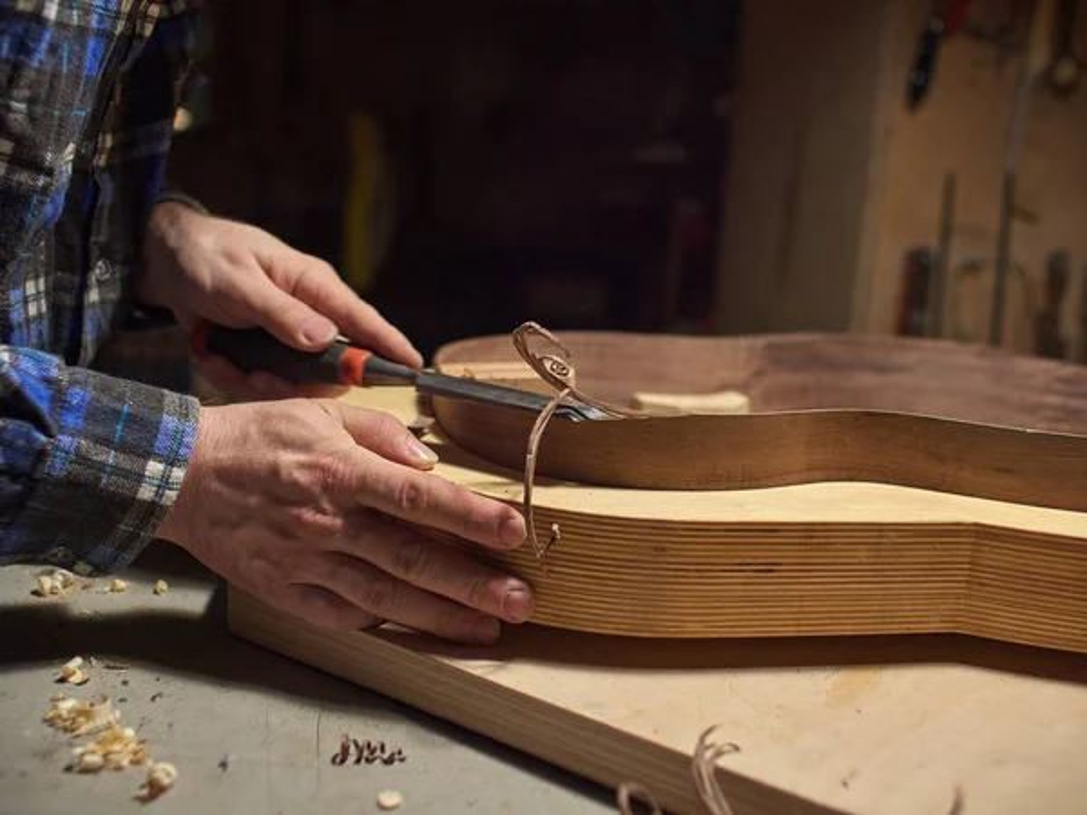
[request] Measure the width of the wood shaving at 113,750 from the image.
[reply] 1.9 cm.
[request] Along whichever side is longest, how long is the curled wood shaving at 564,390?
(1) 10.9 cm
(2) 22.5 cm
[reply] 1
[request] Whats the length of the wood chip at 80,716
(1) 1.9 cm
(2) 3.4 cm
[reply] 2
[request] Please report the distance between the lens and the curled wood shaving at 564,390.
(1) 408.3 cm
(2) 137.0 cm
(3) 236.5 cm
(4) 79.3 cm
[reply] 4
